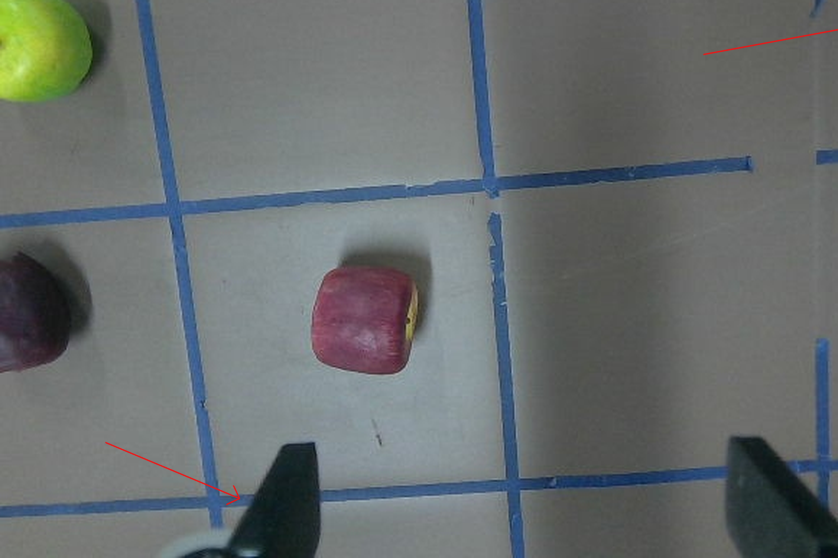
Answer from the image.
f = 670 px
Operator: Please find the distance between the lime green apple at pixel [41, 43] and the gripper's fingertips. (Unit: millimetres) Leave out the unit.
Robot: 433
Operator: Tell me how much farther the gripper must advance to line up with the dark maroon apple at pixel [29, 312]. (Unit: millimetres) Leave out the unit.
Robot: 305
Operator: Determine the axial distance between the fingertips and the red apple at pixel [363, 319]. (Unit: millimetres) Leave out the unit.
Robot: 280
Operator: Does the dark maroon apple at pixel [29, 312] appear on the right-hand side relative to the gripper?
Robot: Nope
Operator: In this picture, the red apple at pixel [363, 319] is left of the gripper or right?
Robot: left
